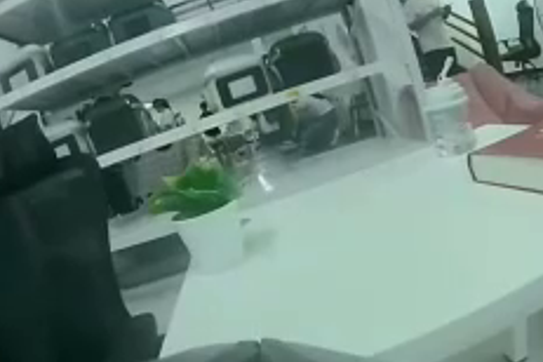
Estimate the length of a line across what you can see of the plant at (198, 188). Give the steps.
True size: about 13.0 cm
Endpoints: (152, 212), (228, 174)
Apparent size = sqrt((228 - 152)^2 + (212 - 174)^2) = 85 px
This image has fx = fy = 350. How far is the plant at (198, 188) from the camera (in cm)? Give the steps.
Depth = focal length * true size / apparent size = 350 * 13.0 / 85 = 53.5 cm
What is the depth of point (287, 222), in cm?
66.8
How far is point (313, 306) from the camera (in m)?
0.362
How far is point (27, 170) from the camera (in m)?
0.821
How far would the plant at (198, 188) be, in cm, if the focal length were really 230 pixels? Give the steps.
Depth = focal length * true size / apparent size = 230 * 13.0 / 85 = 35.2 cm
